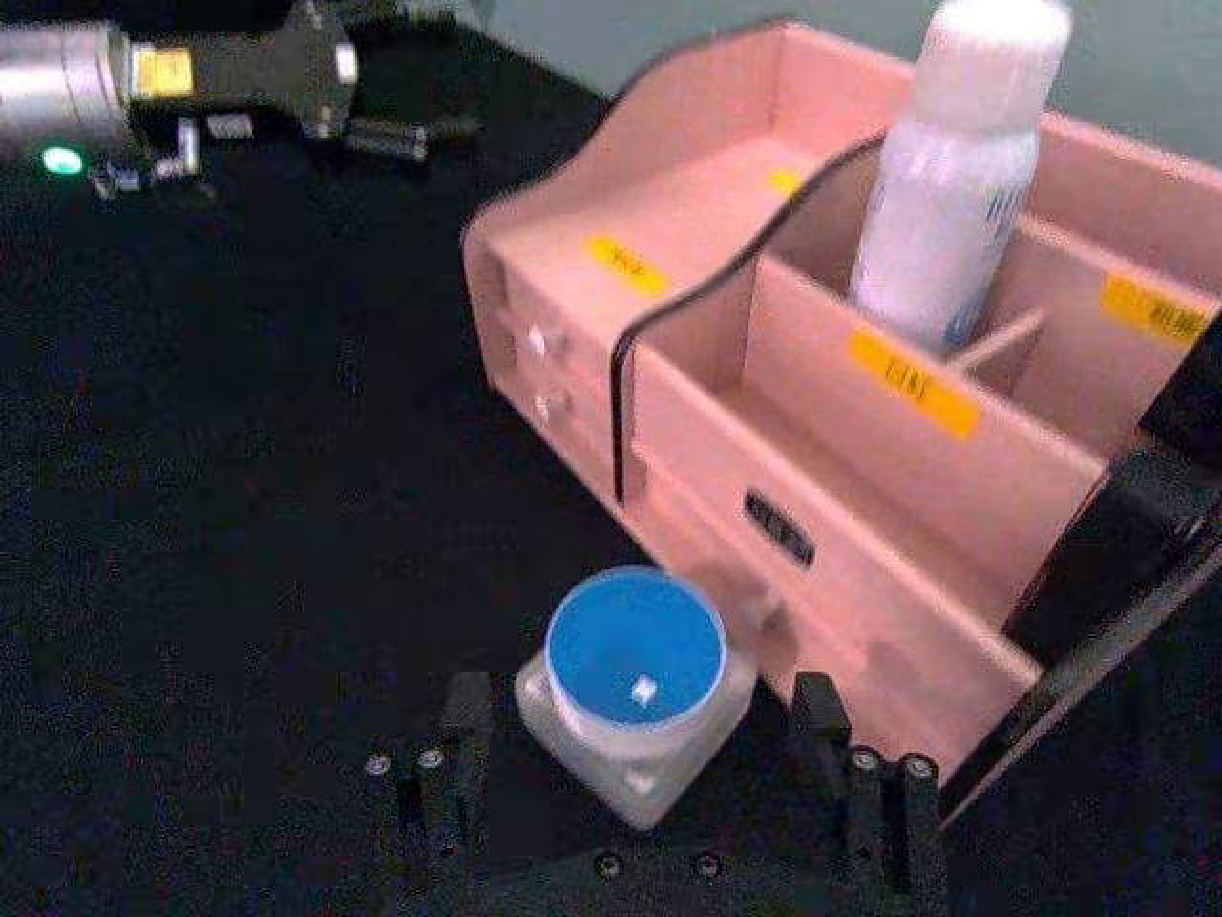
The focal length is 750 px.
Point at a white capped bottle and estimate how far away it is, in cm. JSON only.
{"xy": [948, 174], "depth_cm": 21.3}
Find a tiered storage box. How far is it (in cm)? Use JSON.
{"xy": [711, 228], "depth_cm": 33.3}
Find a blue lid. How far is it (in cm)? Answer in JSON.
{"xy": [634, 684], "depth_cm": 21.6}
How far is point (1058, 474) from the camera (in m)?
0.208
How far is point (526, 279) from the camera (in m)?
0.314
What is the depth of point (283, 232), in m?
0.499
